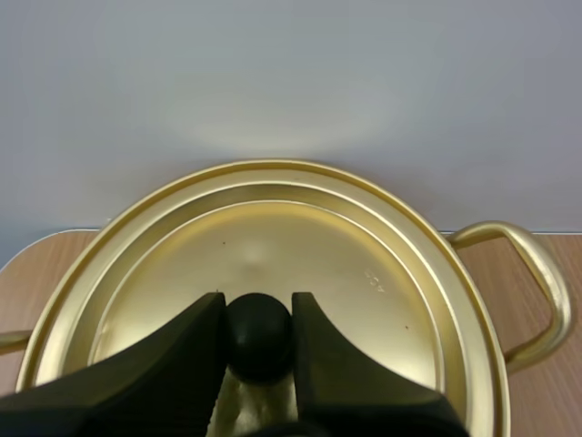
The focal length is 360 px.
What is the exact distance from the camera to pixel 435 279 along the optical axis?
5.57 inches

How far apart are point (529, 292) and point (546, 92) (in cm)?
13.0

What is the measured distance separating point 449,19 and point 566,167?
0.11 meters

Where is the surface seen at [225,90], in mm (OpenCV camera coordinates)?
(-27, -48, 133)

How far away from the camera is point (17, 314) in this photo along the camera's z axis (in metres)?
0.21

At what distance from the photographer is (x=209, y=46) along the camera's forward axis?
116mm

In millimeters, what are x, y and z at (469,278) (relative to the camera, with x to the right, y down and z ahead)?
(68, 24, 140)

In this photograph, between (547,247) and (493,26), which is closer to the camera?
(493,26)

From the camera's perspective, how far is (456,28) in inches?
4.27

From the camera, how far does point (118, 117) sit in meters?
0.15

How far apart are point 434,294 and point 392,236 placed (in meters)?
0.03

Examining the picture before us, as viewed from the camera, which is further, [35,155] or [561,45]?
[35,155]

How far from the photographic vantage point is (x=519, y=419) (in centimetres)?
17.9

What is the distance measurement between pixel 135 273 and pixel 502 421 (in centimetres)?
15.1

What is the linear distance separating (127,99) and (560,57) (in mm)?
156

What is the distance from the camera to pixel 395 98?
0.14 metres

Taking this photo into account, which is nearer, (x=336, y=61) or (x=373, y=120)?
(x=336, y=61)

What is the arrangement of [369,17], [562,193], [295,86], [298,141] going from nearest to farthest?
[369,17], [295,86], [298,141], [562,193]

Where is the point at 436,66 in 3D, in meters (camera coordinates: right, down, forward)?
(0.048, -0.052, 0.121)

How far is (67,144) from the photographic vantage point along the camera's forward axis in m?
0.16

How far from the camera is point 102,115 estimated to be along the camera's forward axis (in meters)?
0.14

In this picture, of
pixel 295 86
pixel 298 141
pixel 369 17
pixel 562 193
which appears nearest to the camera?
pixel 369 17
